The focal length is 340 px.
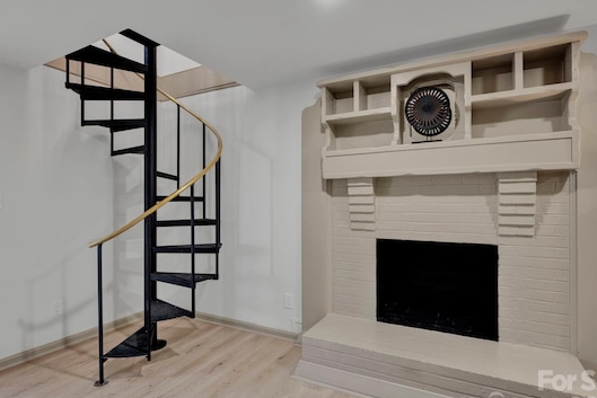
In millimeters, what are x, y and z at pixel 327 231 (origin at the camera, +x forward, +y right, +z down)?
(2782, 239, 265)

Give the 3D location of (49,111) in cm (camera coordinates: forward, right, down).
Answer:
(270, -201, -71)

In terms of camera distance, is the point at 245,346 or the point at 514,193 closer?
the point at 514,193

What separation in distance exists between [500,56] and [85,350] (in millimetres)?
3739

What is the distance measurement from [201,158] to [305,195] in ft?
4.21

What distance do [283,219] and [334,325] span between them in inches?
38.4

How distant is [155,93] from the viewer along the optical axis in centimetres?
269

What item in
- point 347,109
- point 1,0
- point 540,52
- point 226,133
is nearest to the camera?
point 1,0

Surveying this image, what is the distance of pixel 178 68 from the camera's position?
3.63 meters

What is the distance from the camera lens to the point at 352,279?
2.73 meters

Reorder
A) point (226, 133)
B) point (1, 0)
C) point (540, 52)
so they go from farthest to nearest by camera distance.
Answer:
point (226, 133) > point (540, 52) > point (1, 0)

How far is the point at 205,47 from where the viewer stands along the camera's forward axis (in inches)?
90.2

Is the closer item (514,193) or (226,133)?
(514,193)

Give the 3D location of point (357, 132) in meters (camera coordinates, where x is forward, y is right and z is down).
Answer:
(2.73, 0.47, -0.54)

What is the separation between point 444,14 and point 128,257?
3281mm

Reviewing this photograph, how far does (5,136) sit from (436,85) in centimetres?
313

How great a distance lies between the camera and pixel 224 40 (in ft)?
7.21

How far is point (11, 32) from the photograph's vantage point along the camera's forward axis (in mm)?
2012

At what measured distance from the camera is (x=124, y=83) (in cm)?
326

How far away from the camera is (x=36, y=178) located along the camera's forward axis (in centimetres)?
263

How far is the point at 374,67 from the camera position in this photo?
2641mm

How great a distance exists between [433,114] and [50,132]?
9.68ft
